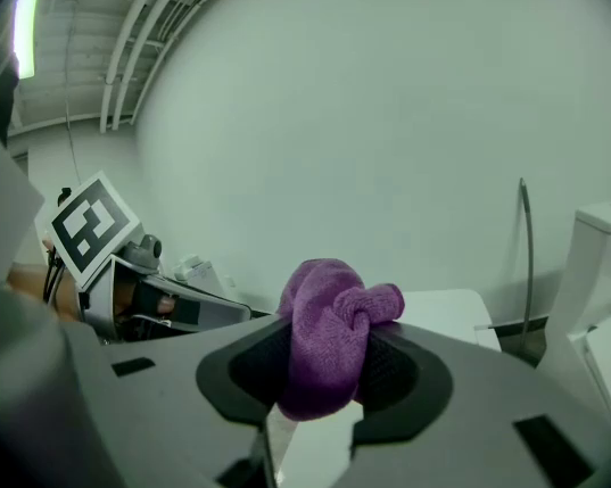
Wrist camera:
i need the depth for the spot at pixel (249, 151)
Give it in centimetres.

84.0cm

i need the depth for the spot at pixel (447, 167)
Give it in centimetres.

45.4cm

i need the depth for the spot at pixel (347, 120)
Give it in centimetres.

56.3cm

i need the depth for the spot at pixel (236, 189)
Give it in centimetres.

98.9cm

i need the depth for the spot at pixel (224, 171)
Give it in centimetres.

98.0cm

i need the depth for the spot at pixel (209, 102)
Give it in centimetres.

84.5cm

